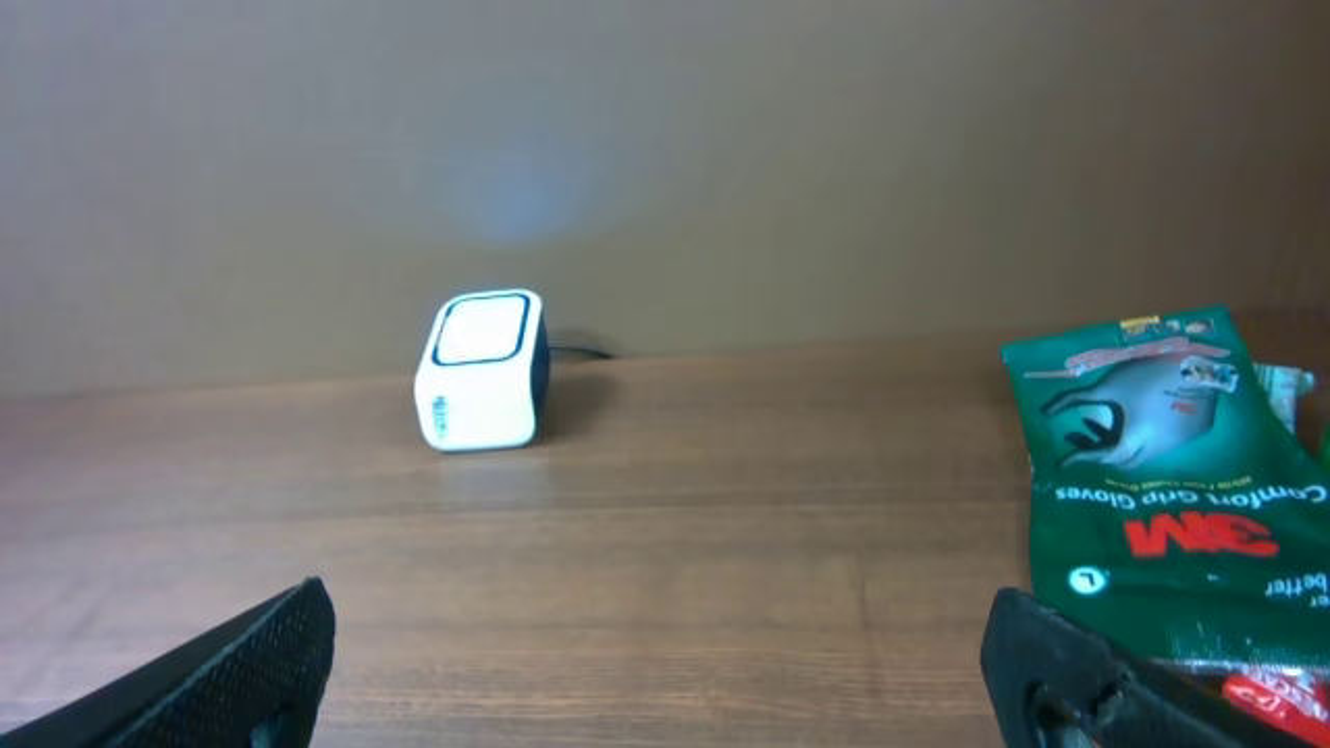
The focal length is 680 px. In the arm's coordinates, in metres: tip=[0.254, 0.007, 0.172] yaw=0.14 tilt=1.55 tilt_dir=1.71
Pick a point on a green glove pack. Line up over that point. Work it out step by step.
Green glove pack: at (1162, 489)
Going straight down, the gripper lands: below the picture
Offset right in the picture ≈ 0.254 m
Offset up in the picture ≈ 0.228 m
Picture right, in the arm's axes = (cos(yaw), sin(yaw)) = (cos(0.14), sin(0.14)) = (0.990, 0.140)
Picture up, in the arm's axes = (-sin(yaw), cos(yaw)) = (-0.140, 0.990)
Move = offset right × picture right + offset up × picture up = 0.254 × (0.990, 0.140) + 0.228 × (-0.140, 0.990) = (0.220, 0.261) m
Goal = tip + move = (0.254, 0.007) + (0.220, 0.261) = (0.474, 0.268) m
Length of the move = √(0.220² + 0.261²) = 0.341 m
Already lined up (within 0.02 m)? 0.341 ≥ 0.02, so no
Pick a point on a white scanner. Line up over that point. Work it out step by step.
White scanner: at (483, 370)
Going straight down, the gripper lands: below the picture
Offset right in the picture ≈ -0.145 m
Offset up in the picture ≈ 0.381 m
Picture right, in the arm's axes = (cos(yaw), sin(yaw)) = (cos(0.14), sin(0.14)) = (0.990, 0.140)
Picture up, in the arm's axes = (-sin(yaw), cos(yaw)) = (-0.140, 0.990)
Move = offset right × picture right + offset up × picture up = -0.145 × (0.990, 0.140) + 0.381 × (-0.140, 0.990) = (-0.197, 0.357) m
Goal = tip + move = (0.254, 0.007) + (-0.197, 0.357) = (0.057, 0.364) m
Length of the move = √((-0.197)² + 0.357²) = 0.408 m
Already lined up (within 0.02 m)? 0.408 ≥ 0.02, so no
